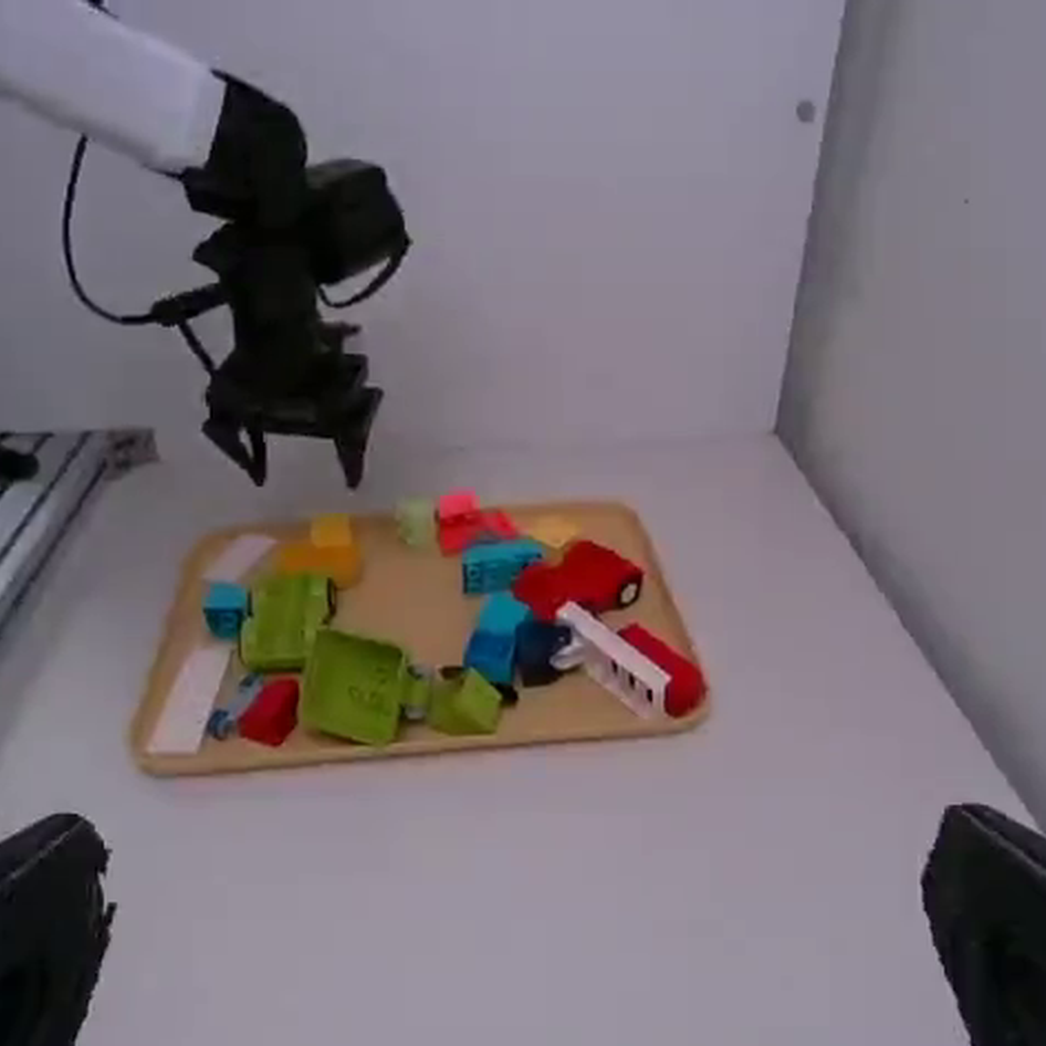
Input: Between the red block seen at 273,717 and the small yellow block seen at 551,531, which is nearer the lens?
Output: The red block.
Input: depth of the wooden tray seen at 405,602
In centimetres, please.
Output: Approx. 67.4 centimetres.
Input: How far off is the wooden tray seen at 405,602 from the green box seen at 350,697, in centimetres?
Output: Approx. 13.0 centimetres.
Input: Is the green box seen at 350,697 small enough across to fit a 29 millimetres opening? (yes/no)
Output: No.
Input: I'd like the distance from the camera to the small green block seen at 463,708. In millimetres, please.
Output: Approx. 546 millimetres.
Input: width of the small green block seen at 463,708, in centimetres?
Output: Approx. 4.4 centimetres.
